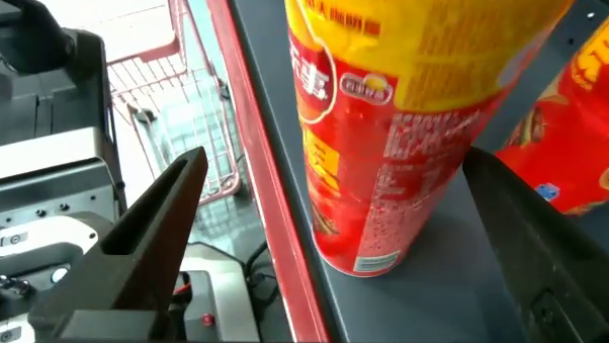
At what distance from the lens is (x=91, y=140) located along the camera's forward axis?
42.4cm

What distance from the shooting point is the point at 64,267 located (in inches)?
14.80

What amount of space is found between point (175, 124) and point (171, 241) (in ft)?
4.528

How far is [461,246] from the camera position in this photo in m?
0.220

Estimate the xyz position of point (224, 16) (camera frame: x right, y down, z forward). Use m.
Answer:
(-0.091, -0.177, 0.380)

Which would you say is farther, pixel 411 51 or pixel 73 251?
pixel 73 251

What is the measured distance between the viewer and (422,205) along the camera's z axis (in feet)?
0.428

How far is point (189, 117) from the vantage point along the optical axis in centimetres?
137.0

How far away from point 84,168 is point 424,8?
1.515ft

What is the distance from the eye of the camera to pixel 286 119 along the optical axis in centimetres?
29.6

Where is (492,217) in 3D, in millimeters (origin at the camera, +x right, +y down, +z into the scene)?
(58, 14, 101)

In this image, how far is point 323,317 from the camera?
8.02 inches

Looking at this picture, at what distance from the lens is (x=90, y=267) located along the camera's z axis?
0.073m

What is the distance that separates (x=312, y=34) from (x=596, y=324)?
0.268ft

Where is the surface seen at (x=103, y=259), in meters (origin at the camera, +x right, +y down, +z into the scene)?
(-0.045, 0.020, 0.076)

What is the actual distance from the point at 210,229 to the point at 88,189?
807 mm

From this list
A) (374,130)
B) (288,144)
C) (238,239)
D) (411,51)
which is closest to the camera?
(411,51)

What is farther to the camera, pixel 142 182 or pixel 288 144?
pixel 142 182

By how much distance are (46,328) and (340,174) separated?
8.6cm

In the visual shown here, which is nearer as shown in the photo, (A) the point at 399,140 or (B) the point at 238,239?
(A) the point at 399,140

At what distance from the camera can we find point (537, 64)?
1.066 feet

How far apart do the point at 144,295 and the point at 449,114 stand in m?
0.085

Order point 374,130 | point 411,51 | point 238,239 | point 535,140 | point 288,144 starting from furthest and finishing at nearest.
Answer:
point 238,239
point 288,144
point 535,140
point 374,130
point 411,51
